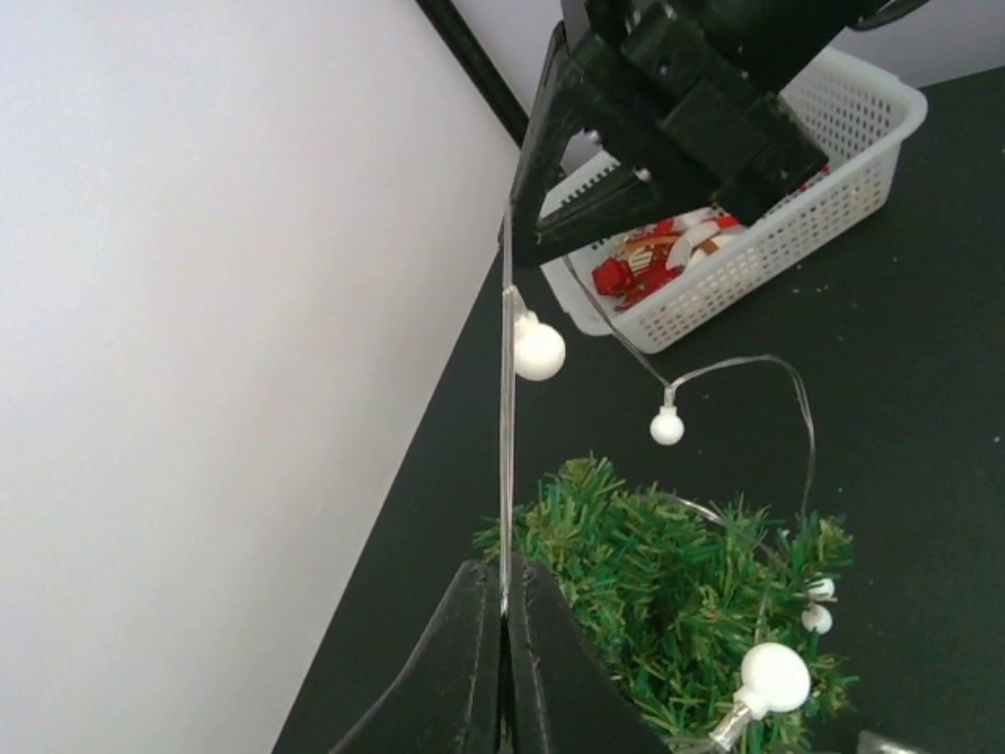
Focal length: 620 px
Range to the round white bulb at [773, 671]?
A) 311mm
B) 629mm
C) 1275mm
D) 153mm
D
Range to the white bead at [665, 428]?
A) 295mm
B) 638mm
A
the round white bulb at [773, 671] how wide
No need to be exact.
16mm
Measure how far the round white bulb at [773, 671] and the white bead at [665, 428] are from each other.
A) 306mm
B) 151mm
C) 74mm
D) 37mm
B
